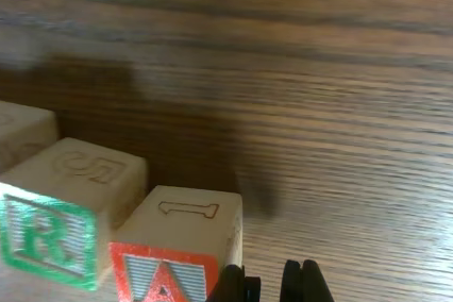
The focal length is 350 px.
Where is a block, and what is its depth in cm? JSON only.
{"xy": [68, 195], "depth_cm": 9.0}
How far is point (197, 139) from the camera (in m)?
0.11
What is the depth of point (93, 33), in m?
0.10
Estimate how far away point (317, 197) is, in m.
0.11
